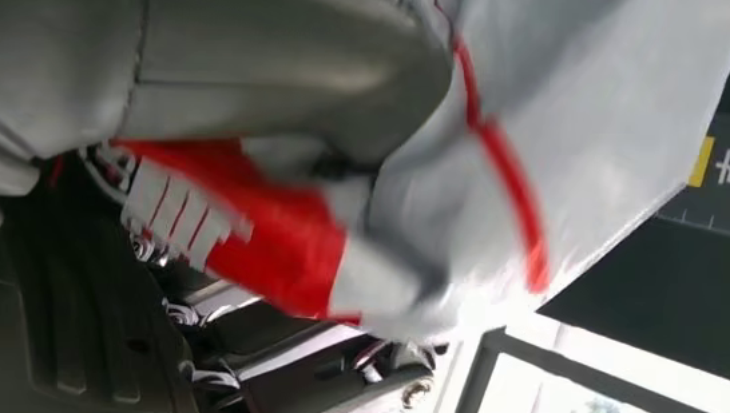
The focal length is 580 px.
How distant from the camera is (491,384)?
6.819 feet

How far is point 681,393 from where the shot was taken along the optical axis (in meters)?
1.763

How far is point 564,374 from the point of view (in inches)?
76.09

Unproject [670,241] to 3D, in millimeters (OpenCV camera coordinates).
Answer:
(113, 13, 209)

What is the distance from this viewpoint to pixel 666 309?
0.204m

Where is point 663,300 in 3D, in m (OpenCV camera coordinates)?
(0.109, 0.034, 0.205)

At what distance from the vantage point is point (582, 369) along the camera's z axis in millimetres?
1906

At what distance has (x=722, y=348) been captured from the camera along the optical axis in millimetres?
192

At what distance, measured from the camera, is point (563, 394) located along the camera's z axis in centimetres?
194.7

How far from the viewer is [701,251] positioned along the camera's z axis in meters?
0.203

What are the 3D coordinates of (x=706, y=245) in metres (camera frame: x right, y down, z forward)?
(0.123, 0.014, 0.202)

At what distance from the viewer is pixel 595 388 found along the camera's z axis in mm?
1870
